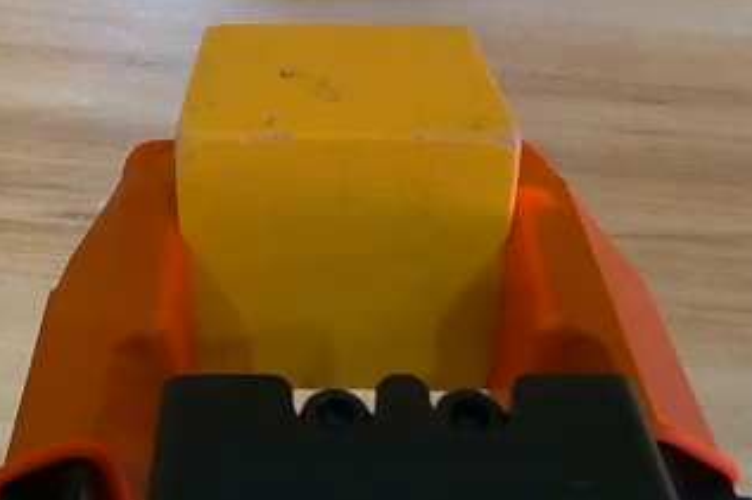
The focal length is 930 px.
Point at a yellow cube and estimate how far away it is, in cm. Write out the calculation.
Location: (347, 155)
Edge pixels: (179, 207), (511, 207)
Size in the image = 511 - 179 = 332 px
True size ≈ 4.2 cm
Depth = focal length × true size / size in the image = 930 × 4.2 / 332 = 11.8 cm
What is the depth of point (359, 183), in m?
0.116
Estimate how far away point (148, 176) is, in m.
0.131
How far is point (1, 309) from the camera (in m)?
0.239
